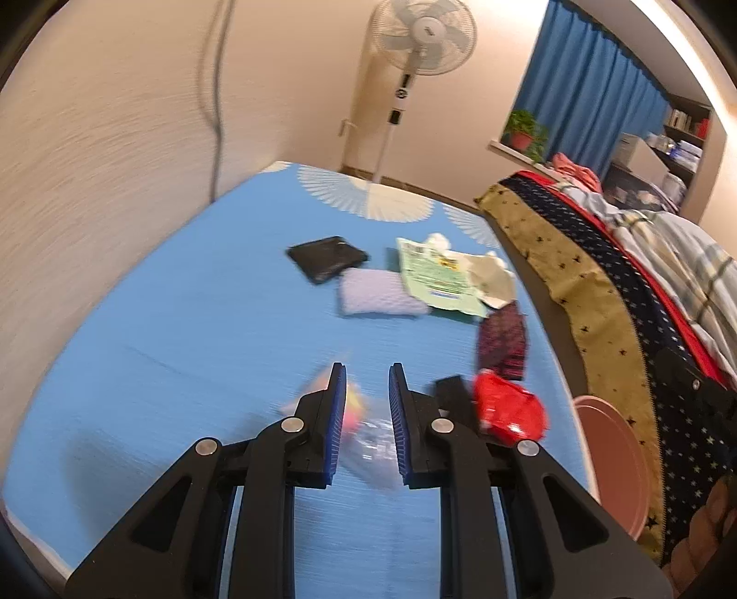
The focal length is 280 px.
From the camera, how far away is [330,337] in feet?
0.766

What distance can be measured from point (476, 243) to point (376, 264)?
22.6 centimetres

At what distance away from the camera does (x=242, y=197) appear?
35.9cm

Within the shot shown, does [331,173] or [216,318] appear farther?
[331,173]

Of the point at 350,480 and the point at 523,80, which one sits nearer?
the point at 350,480

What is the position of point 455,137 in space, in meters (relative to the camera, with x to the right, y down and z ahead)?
(0.456, -0.867, 1.277)

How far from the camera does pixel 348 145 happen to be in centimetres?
136.0

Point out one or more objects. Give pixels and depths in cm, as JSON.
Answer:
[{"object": "red crumpled wrapper", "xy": [509, 410], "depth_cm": 19.1}, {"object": "lilac pouch", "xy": [376, 295], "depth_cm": 26.9}, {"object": "dark red wrapper", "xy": [502, 341], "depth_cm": 24.6}, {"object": "black packet", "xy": [327, 258], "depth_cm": 30.6}, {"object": "green leaflet", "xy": [435, 277], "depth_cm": 32.0}, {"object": "blue table", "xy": [194, 323], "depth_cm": 19.8}]

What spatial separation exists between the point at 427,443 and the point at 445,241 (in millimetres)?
355

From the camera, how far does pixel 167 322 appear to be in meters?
0.188

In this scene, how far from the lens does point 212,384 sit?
16.8 cm

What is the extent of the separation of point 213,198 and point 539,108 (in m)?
2.314

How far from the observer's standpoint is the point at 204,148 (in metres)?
0.265

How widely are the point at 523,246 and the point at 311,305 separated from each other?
2.489 ft

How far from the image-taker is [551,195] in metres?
0.701

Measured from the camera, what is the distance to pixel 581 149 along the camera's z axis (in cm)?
158.9

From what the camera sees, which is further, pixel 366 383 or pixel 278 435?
pixel 366 383

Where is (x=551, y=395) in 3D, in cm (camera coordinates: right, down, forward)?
(18.3, 9.5, 23.3)
